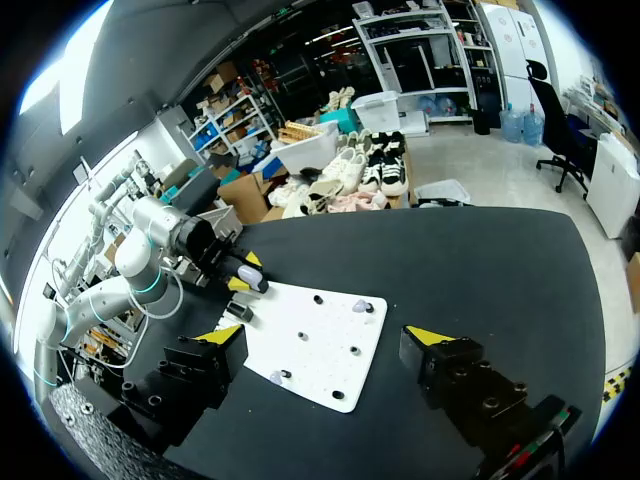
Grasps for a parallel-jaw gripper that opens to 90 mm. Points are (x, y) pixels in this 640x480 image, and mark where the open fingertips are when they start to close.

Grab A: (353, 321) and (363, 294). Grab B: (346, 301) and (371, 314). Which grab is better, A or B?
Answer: A

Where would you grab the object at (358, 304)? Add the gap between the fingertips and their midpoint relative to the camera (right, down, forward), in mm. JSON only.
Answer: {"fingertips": [[362, 322], [364, 293]], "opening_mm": 44, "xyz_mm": [53, 76, 274]}

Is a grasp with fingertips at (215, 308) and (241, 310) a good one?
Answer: No

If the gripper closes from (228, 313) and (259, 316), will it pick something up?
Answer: Yes

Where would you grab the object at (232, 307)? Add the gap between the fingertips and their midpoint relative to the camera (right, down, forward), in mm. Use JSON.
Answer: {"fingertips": [[237, 324], [248, 304]], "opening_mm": 43, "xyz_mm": [-146, 114, 347]}

